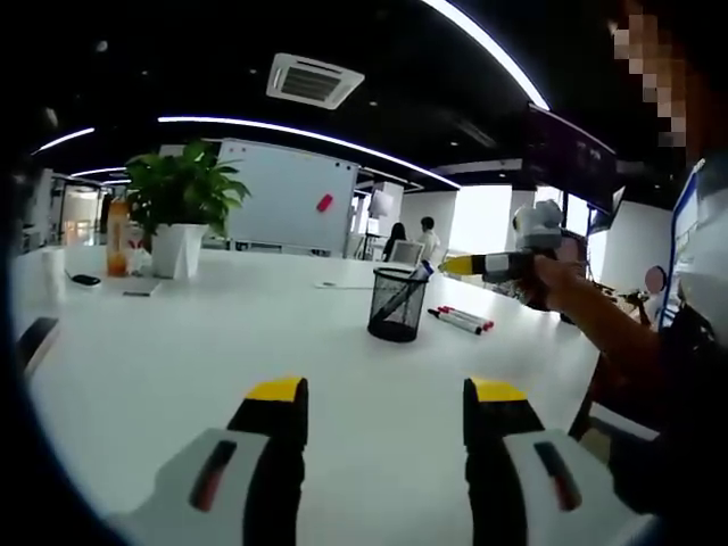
The potted plant at <182, 205> sits 36.1 cm from the camera.
From the viewpoint of this photo, the spot at pixel <415, 327> is 36.6 cm away.
The depth at the spot at pixel <530, 328> is 50.3 cm.
In the depth comparison of the spot at pixel <506, 116> and the spot at pixel <276, 223>, the closer one is the spot at pixel <276, 223>.
